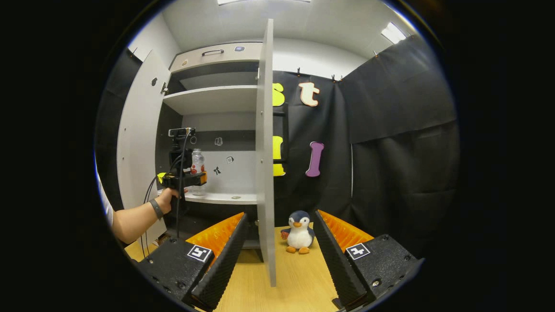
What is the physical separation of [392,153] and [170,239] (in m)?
1.01

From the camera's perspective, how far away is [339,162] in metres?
1.08

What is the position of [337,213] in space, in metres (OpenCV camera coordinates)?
(0.514, 0.542, 1.061)

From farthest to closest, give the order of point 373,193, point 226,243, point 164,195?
1. point 373,193
2. point 164,195
3. point 226,243

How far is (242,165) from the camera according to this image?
697mm

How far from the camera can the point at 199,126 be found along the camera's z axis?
0.67 m

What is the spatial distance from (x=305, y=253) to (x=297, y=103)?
1.11 m

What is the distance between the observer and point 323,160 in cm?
107.1

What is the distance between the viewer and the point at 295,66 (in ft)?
3.73

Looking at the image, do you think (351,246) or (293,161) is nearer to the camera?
(351,246)

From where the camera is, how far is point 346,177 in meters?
1.08

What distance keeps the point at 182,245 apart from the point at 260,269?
522 millimetres

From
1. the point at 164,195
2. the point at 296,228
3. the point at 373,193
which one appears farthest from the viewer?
the point at 373,193

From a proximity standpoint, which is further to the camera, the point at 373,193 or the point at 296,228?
the point at 373,193

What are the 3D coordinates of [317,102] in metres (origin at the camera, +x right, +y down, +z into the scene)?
(0.324, -0.509, 1.088)

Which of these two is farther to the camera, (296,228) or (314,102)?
(314,102)

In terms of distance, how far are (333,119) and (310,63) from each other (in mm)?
778

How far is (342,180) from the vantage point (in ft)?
3.54

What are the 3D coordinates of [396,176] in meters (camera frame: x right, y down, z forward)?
(0.731, 0.128, 0.635)

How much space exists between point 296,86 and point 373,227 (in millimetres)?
1391

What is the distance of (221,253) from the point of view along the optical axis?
0.07m

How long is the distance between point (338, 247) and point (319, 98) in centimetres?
123.8

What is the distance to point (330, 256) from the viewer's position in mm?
78
